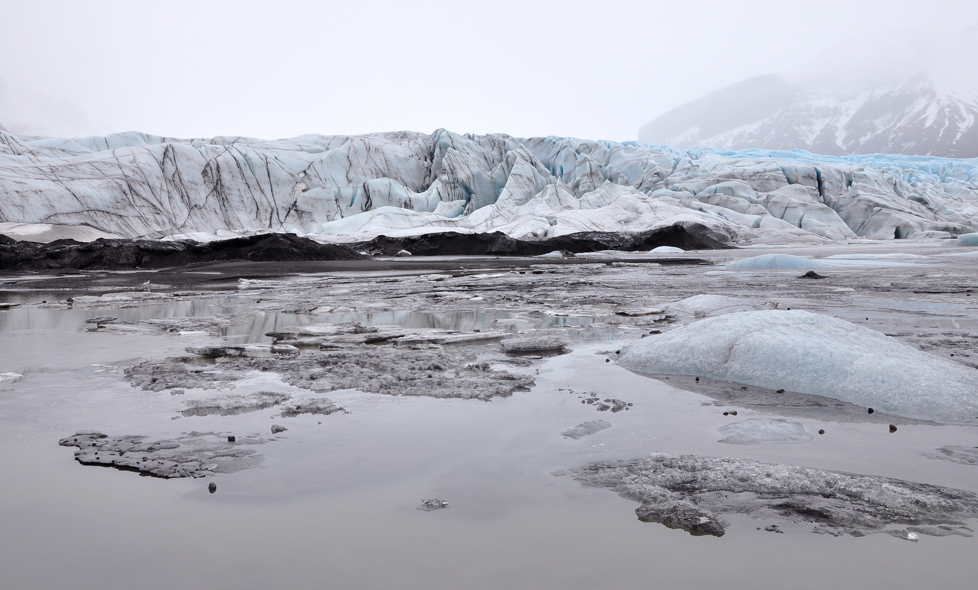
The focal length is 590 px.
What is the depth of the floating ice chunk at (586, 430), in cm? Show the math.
Endpoints: (565, 436), (606, 421)
Physical span ≈ 20.8 cm
Span in the image = √((606 - 565)² + (436 - 421)²) = 44 px
Distance from the camera = focal length · physical span / span in the image = 590 · 20.8 / 44 = 278.9 cm
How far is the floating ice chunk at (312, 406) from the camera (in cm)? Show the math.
Endpoints: (281, 409), (342, 407)
Physical span ≈ 34.2 cm
Span in the image = √((342 - 281)² + (409 - 407)²) = 61 px
Distance from the camera = focal length · physical span / span in the image = 590 · 34.2 / 61 = 330.8 cm
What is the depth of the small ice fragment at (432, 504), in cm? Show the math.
Endpoints: (416, 507), (448, 503)
Physical span ≈ 10.7 cm
Span in the image = √((448 - 416)² + (507 - 503)²) = 32 px
Distance from the camera = focal length · physical span / span in the image = 590 · 10.7 / 32 = 197.3 cm
